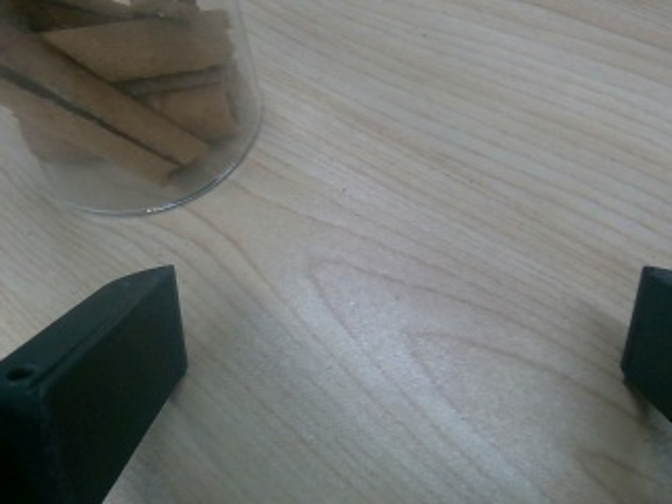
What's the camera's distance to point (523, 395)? Maybe 11.5 centimeters.
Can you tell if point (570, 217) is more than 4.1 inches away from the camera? yes
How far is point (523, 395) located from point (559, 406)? I get 0.9 centimeters.
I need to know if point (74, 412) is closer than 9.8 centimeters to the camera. yes
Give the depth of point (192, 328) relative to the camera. The camera is 13.2 centimeters from point (192, 328).
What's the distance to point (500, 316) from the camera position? It's roughly 12.5 centimeters from the lens.
